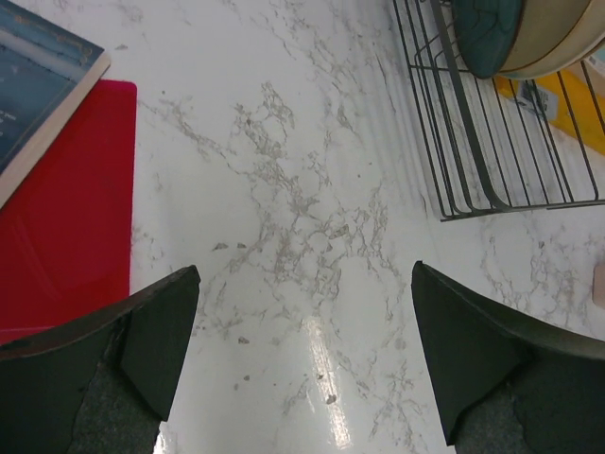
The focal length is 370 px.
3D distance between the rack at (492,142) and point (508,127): 0.041 m
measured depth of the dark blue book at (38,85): 0.325 m
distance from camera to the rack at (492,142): 0.494 m
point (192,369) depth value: 0.329 m
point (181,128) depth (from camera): 0.375 m
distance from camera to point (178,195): 0.359 m
